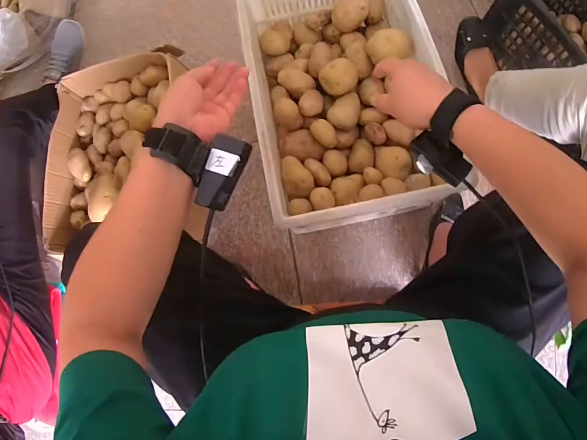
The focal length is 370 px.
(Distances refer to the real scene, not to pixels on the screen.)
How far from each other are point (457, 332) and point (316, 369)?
123mm

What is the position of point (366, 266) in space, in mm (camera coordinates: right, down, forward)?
(155, 100, 769)

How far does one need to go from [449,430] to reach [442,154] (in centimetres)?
26.1

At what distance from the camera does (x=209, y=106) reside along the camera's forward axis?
15.56 inches

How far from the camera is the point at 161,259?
33.3 cm

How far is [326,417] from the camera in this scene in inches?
9.20

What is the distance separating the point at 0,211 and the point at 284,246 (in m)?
0.57

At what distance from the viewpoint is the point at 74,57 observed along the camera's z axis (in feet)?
2.51

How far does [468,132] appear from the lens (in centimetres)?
31.9

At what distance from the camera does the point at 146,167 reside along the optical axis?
0.32 metres

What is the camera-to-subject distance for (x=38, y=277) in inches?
20.82

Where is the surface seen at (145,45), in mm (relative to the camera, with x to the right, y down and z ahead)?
(-414, -482, 885)

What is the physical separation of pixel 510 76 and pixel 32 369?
0.96m

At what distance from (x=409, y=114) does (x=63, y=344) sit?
0.41m

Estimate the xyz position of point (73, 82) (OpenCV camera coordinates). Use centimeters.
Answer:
(-49.9, -30.3, 68.3)

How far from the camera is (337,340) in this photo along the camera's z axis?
1.011 ft

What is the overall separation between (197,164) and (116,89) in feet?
1.76

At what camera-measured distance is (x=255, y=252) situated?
2.599 feet
